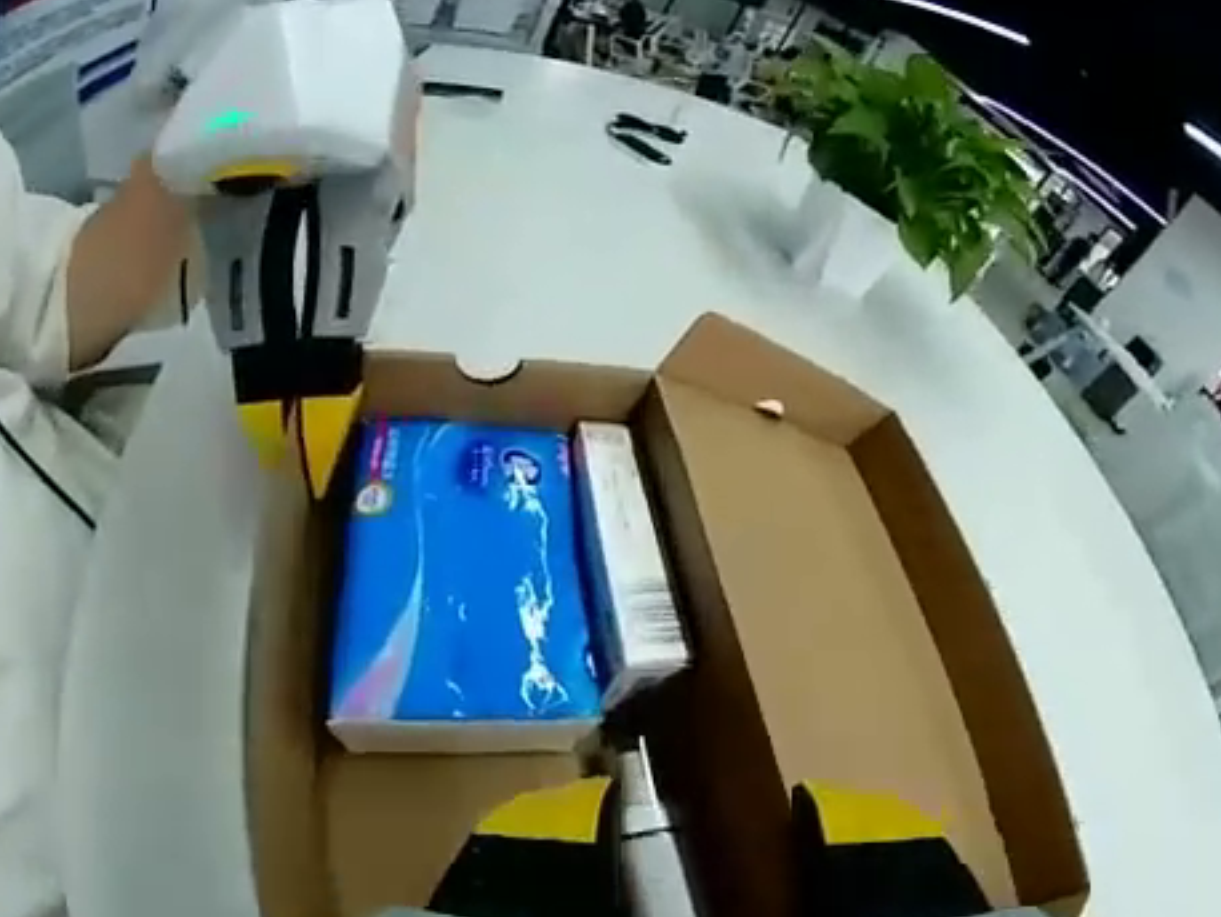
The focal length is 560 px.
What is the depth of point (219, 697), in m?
0.172
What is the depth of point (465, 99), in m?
0.666
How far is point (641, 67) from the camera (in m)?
3.674
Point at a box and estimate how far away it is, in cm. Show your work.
Position in the image: (633, 614)
Opposite edges: (585, 567), (661, 554)
Span in pixels = sqrt((661 - 585)^2 + (567 - 554)^2) = 77 px
Real span: about 3.1 cm
Depth = focal length * real span / span in pixels = 560 * 3.1 / 77 = 22.5 cm
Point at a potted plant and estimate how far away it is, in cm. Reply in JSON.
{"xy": [894, 137], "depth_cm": 46.5}
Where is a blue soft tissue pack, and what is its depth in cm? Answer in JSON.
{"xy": [462, 622], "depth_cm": 18.3}
